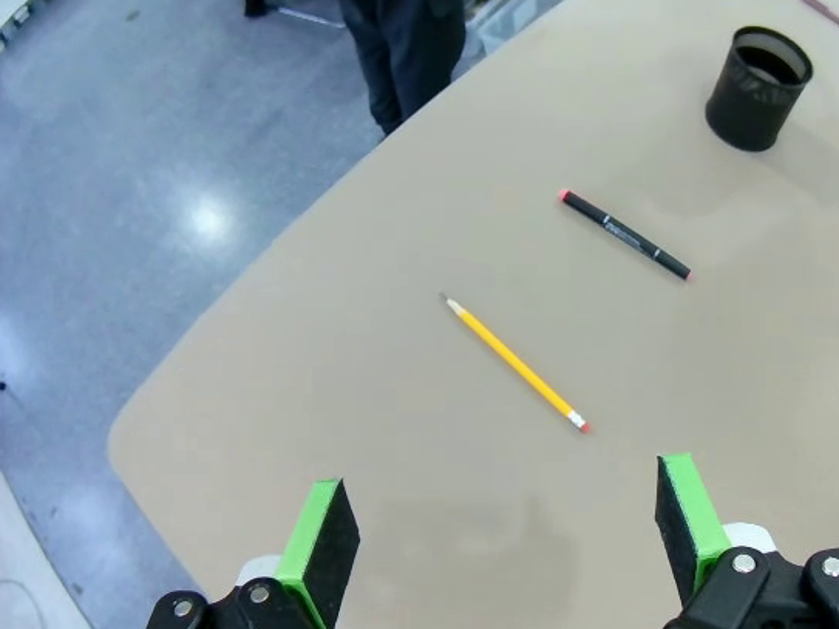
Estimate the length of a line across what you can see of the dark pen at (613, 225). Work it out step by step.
True size ~ 13.6 cm
Endpoints: (560, 191), (691, 276)
Size in the image = sqrt((691 - 560)**2 + (276 - 191)**2) = 156 px
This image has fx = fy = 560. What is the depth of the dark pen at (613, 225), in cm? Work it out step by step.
Depth = focal length * true size / size in the image = 560 * 13.6 / 156 = 48.8 cm
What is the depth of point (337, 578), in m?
0.119
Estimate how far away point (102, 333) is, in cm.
148.9
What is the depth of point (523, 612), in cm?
37.5
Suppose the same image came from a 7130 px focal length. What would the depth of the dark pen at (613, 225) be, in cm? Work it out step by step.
Depth = focal length * true size / size in the image = 7130 * 13.6 / 156 = 621.6 cm
